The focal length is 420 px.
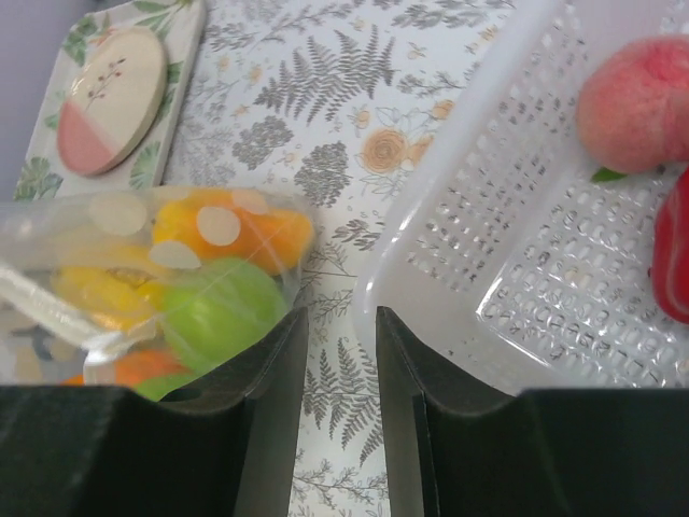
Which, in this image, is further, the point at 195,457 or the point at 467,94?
the point at 467,94

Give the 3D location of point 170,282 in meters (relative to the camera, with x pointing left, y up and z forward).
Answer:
(0.093, -0.010, 0.225)

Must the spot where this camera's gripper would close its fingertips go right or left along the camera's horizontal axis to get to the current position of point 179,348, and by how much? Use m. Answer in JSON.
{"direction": "left", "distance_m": 0.081}

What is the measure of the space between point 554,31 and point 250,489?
0.827 ft

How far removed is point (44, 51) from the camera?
0.67 m

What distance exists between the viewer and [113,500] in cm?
3.3

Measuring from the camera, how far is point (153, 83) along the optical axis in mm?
508

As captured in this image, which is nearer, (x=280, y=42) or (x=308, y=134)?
(x=308, y=134)

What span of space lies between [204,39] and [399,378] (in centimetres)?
55.0

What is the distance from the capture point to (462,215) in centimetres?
24.2

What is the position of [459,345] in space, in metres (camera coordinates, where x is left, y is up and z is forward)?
(-0.078, -0.056, 0.290)

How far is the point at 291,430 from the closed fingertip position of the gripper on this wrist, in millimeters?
50

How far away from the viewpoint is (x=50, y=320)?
174mm

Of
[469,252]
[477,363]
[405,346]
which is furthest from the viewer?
[477,363]

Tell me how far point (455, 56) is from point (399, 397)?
1.110 feet

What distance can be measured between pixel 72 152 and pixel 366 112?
42.7cm

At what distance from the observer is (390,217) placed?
0.23 metres

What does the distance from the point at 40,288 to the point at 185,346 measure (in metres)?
0.07

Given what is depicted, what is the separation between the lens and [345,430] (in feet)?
1.06

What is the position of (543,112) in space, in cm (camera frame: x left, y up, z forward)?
(-11.6, 8.8, 24.6)

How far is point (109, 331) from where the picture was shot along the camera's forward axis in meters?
0.18

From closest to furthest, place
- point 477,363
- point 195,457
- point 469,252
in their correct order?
point 195,457 → point 469,252 → point 477,363

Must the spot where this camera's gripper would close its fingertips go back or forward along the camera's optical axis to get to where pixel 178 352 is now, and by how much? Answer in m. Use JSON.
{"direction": "forward", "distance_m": 0.058}

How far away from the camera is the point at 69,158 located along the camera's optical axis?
55.9cm

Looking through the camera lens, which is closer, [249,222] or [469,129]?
[469,129]

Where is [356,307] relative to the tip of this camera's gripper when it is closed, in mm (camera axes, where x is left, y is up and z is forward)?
(-8, -4, 75)

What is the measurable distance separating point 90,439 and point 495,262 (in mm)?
282
